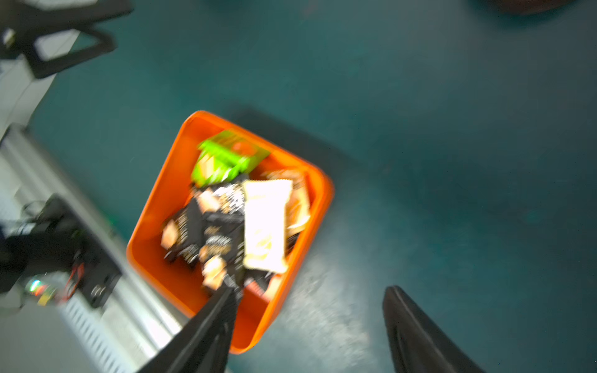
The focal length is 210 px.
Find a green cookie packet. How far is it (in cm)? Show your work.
Pixel: (229, 157)
Edges: (216, 134), (235, 177)
Size in pixels = sqrt((235 - 216)^2 + (177 - 134)^2) = 47 px
Real size: about 6.0 cm
Distance from the camera = focal length * real size / size in pixels = 210 * 6.0 / 47 = 26.8 cm
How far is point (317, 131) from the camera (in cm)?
27.3
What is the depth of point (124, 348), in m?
0.301
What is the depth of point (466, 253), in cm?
21.6
